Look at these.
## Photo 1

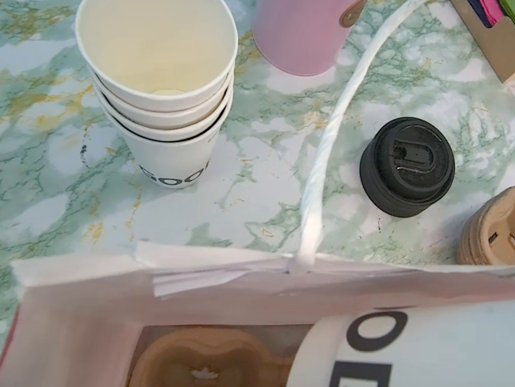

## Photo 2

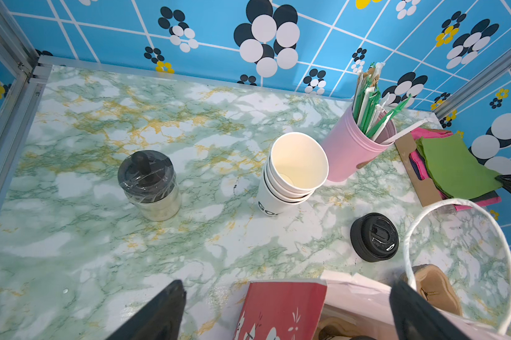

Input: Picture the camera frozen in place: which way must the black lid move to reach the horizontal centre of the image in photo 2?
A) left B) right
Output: A
